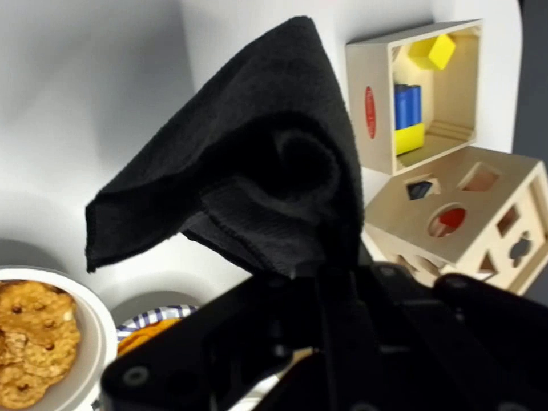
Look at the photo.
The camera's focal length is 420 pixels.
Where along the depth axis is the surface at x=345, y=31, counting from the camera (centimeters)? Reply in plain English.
The depth is 42.7 centimeters.
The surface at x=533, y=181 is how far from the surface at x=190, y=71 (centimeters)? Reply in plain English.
Straight line: 35.8 centimeters.
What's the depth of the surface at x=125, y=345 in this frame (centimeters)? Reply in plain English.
Roughly 37.3 centimeters.
